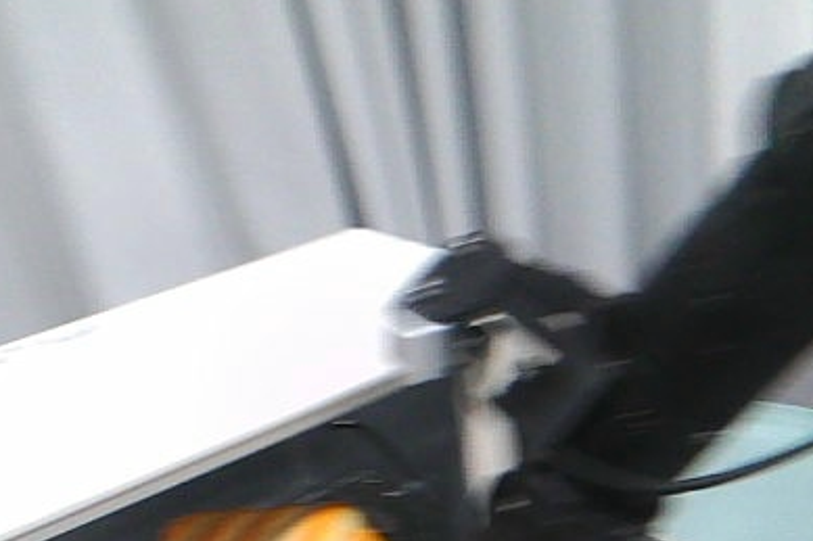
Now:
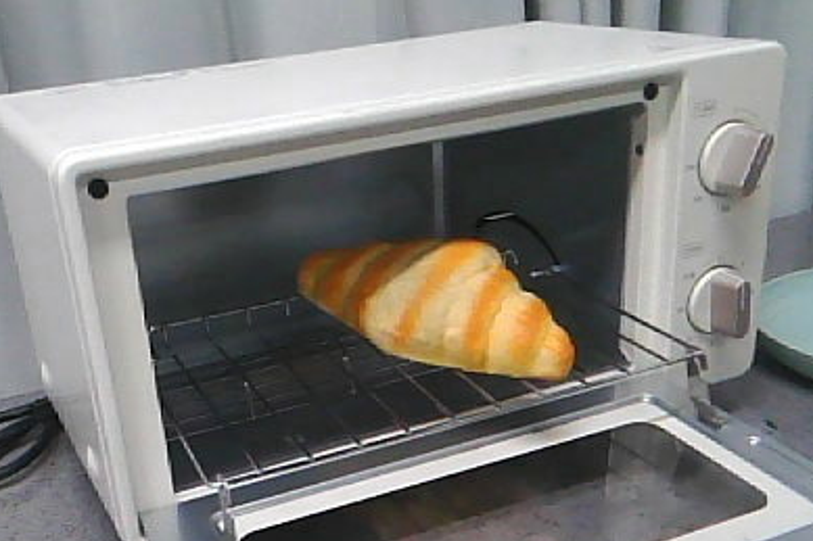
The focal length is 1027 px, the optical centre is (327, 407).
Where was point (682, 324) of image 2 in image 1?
out of view
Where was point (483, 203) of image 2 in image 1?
hidden
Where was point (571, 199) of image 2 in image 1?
[425, 423]
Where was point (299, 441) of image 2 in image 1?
out of view
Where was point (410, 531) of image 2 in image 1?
out of view
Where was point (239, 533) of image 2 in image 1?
out of view
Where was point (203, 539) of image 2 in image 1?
out of view
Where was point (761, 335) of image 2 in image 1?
hidden
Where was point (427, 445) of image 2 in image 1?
out of view
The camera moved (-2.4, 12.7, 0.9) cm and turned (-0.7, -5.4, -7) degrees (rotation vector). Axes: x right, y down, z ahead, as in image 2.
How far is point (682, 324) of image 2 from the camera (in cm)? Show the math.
In image 1: out of view, so can't triangulate
Depth by eye ≈ 53.7 cm
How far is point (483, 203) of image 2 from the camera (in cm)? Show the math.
In image 1: hidden, so can't triangulate
Depth by eye ≈ 64.2 cm
